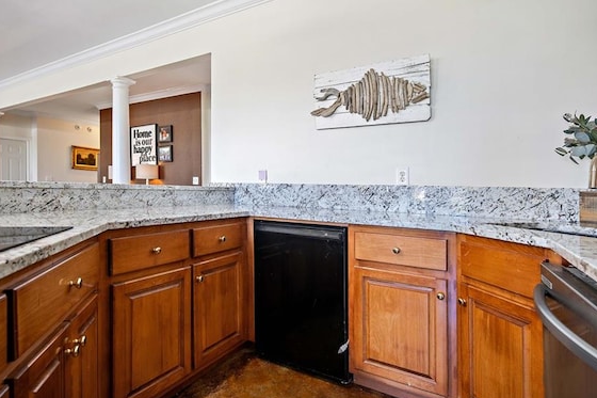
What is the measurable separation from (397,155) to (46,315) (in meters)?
1.82

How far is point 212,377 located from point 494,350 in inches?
53.2

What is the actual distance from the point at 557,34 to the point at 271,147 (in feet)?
5.67

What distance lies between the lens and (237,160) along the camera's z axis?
2604 mm

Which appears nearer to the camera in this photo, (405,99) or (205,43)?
(405,99)

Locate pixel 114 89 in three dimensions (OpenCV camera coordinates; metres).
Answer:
(-1.94, -1.16, 3.37)

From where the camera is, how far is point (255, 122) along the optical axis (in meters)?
2.52

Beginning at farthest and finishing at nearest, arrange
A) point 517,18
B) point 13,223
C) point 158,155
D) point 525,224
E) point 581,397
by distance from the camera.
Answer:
point 158,155 > point 517,18 > point 525,224 > point 13,223 > point 581,397

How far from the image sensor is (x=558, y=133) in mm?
1659

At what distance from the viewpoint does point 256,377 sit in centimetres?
177

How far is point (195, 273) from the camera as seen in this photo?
1.62 meters

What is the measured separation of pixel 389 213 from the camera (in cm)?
192

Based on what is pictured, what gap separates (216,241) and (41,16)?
277 centimetres

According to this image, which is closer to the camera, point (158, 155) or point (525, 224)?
point (525, 224)

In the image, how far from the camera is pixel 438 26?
6.22 feet

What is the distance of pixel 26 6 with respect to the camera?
8.54 ft

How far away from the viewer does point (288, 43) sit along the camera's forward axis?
237cm

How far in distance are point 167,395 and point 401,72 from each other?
2.13 m

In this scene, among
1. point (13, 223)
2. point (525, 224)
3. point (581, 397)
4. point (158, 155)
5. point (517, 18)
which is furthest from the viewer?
point (158, 155)

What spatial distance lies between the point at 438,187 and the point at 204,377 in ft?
5.45

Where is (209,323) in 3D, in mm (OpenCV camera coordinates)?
(-466, 648, 1707)

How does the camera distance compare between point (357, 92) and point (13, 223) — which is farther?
point (357, 92)

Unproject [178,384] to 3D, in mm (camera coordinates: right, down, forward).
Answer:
(-568, 875, 1547)
